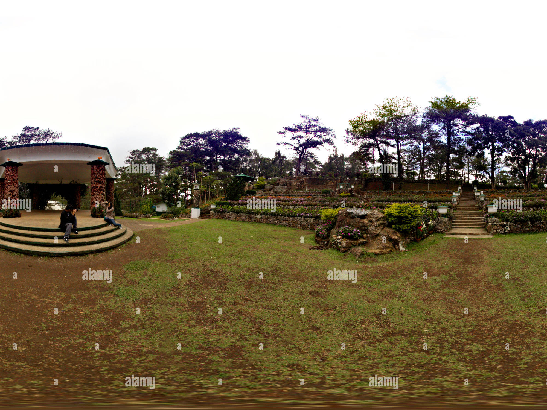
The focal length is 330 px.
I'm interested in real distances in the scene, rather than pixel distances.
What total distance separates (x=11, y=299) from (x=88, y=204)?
124 feet

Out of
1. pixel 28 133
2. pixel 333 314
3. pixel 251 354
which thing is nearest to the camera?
pixel 251 354

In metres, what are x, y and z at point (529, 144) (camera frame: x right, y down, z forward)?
(31.61, -7.54, 41.59)

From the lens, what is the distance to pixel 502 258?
10.1m

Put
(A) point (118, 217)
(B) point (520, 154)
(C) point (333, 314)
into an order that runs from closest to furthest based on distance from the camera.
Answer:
(C) point (333, 314), (A) point (118, 217), (B) point (520, 154)

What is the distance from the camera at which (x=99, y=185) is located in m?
13.9

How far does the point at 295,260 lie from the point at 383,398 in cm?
723

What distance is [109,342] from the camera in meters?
5.31

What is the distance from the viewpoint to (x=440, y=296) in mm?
7816

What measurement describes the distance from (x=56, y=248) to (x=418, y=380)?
9946 millimetres

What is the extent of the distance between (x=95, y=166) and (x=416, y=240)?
14030 mm

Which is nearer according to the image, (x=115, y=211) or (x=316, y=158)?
(x=115, y=211)

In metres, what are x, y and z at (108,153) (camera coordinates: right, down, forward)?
(-8.19, -2.53, 15.79)

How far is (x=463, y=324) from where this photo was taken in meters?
6.36

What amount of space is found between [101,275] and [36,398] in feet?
16.9

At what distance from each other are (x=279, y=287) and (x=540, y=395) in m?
5.30

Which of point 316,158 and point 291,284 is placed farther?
point 316,158

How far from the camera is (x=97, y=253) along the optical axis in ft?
32.5

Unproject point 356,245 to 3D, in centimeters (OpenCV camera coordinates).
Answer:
(312, 155, 1248)

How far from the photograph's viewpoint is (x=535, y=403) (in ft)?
11.2

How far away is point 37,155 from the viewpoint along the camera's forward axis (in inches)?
547

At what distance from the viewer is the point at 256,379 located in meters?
4.33

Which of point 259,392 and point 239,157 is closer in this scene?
point 259,392
